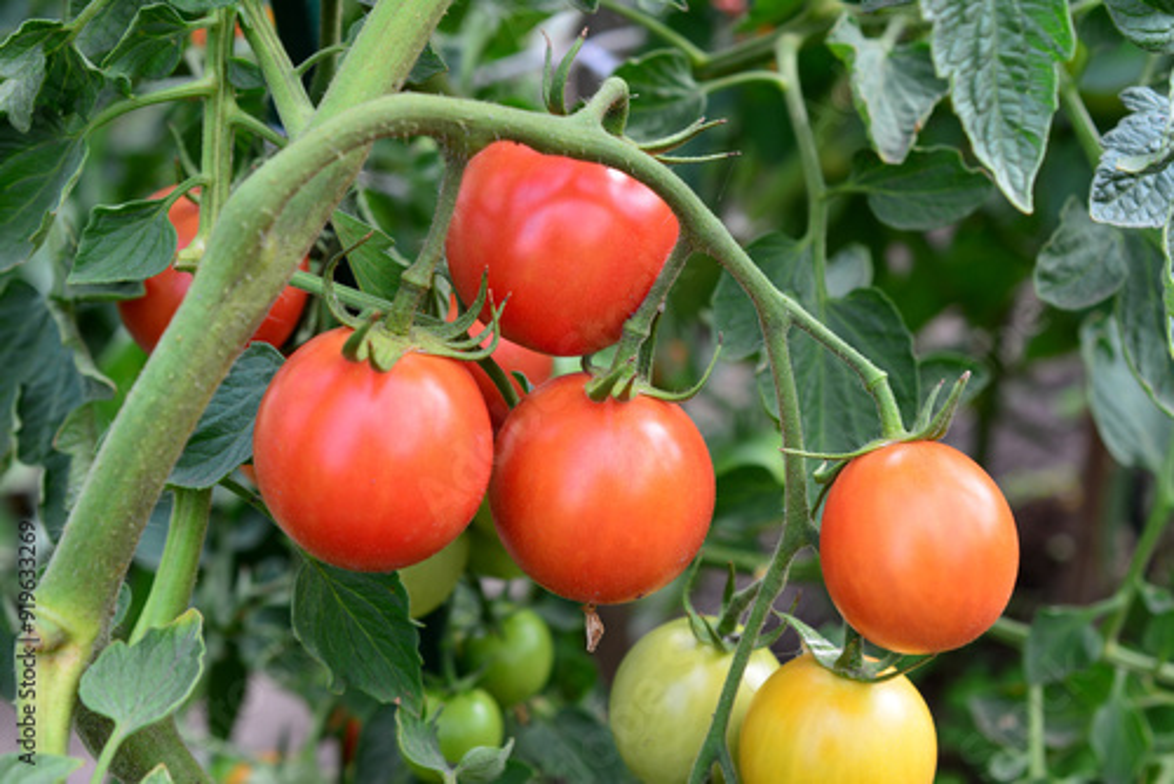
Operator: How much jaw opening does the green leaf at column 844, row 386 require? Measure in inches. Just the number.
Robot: 2
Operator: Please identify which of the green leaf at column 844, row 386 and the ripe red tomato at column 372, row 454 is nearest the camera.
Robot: ripe red tomato
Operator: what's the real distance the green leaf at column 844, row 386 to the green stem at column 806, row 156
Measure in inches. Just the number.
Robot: 4
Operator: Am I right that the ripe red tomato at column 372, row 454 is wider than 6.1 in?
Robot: Nope.
